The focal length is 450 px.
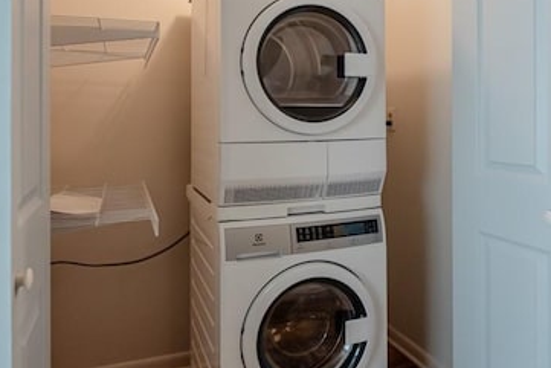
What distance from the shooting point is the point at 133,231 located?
232 centimetres

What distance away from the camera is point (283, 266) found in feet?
5.25

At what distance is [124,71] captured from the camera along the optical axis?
2.23 meters

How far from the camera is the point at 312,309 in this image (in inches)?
69.1

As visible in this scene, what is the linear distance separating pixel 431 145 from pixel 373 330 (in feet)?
3.19

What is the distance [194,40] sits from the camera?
2.03 m

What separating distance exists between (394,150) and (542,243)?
4.40 feet

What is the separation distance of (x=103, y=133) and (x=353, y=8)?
1.33m

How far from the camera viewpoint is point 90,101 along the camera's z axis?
2196mm

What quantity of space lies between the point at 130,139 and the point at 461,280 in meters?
1.62

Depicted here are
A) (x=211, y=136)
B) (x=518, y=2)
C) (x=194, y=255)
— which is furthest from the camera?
(x=194, y=255)

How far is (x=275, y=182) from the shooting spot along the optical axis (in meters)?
1.59

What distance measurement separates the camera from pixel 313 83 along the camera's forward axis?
1649 mm

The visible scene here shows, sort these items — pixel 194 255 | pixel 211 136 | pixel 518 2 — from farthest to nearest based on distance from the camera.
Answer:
pixel 194 255, pixel 211 136, pixel 518 2

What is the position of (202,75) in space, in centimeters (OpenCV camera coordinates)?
(-30, -45, 185)

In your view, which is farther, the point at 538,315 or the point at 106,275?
the point at 106,275

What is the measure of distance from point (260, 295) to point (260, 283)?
0.13 ft

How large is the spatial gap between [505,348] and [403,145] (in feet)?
4.16

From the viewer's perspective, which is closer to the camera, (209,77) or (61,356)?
(209,77)

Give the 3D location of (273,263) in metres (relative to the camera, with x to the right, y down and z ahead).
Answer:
(0.00, 0.27, 1.59)

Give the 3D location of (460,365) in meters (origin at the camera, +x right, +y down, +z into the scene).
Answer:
(0.66, 0.64, 1.62)

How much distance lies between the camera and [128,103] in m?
2.25
